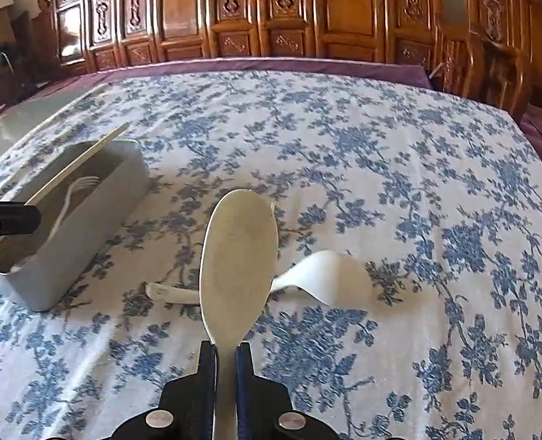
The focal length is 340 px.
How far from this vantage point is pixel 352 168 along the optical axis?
1.274 ft

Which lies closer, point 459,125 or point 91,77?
point 459,125

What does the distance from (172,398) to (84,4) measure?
200.0 cm

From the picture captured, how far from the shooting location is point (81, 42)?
4.820 feet

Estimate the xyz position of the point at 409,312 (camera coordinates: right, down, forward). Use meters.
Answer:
(0.107, 0.066, 0.238)

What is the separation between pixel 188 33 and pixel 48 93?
76.0 cm

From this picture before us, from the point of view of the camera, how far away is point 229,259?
0.489 ft

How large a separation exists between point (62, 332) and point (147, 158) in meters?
0.270

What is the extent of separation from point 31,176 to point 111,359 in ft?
1.323

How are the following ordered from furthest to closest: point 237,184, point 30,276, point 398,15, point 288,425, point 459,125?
point 398,15 > point 459,125 > point 237,184 > point 30,276 > point 288,425

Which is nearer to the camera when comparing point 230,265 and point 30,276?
point 230,265

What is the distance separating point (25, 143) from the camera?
0.570m

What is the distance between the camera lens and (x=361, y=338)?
0.224 meters

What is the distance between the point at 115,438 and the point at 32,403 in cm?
20.6

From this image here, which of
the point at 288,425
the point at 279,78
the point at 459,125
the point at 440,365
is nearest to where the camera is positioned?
the point at 288,425

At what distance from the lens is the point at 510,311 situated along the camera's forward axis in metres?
0.231

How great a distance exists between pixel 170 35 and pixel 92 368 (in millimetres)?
1516

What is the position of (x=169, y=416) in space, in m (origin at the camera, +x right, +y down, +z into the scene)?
(-0.024, 0.048, 0.070)

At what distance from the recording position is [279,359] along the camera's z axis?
0.215m

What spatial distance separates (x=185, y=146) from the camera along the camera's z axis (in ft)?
1.460

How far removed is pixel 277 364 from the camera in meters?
0.212

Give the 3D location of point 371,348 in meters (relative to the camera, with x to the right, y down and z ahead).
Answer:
(0.072, 0.086, 0.217)

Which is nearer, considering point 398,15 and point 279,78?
point 279,78
